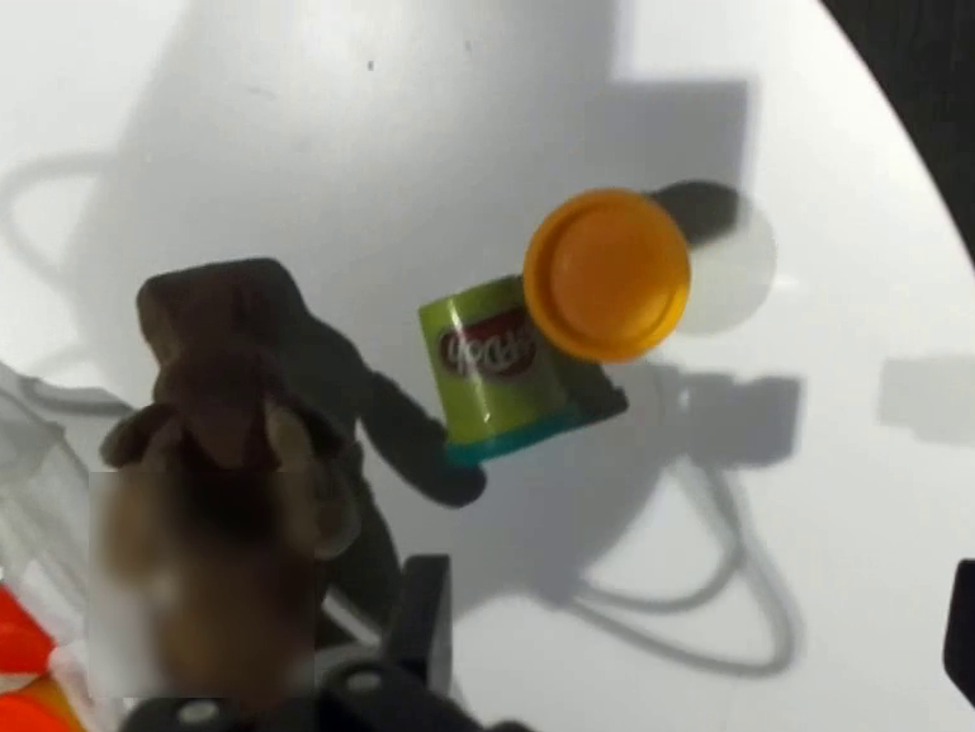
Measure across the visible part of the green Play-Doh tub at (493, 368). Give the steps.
Real span ≈ 5.6 cm
Edge pixels: (465, 292), (515, 450)
Apparent span = sqrt((515 - 465)^2 + (450 - 292)^2) = 166 px
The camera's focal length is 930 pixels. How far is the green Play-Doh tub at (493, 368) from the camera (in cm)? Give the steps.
Depth = focal length * real span / apparent span = 930 * 5.6 / 166 = 31.4 cm
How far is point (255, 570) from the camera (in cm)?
34.5
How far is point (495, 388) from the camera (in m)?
0.313
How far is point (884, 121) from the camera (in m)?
0.298
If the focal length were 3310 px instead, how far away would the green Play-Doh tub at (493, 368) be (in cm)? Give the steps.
Depth = focal length * real span / apparent span = 3310 * 5.6 / 166 = 111.7 cm
